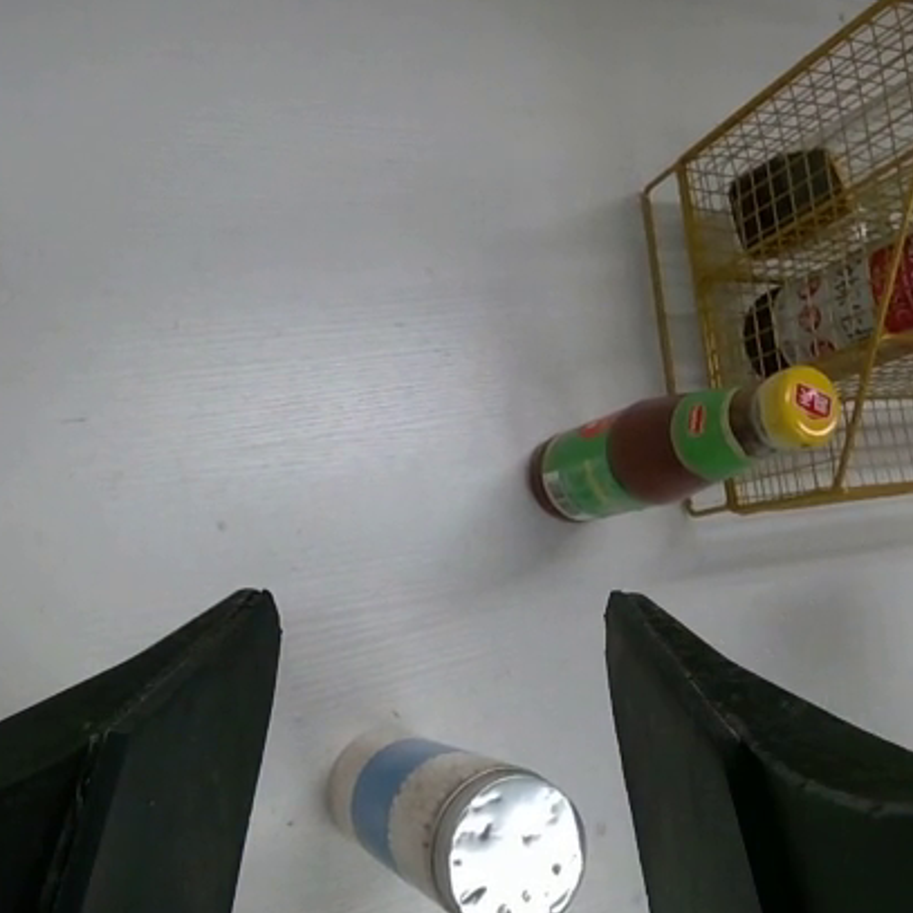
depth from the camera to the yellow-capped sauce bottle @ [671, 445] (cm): 39.3
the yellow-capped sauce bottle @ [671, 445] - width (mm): 44
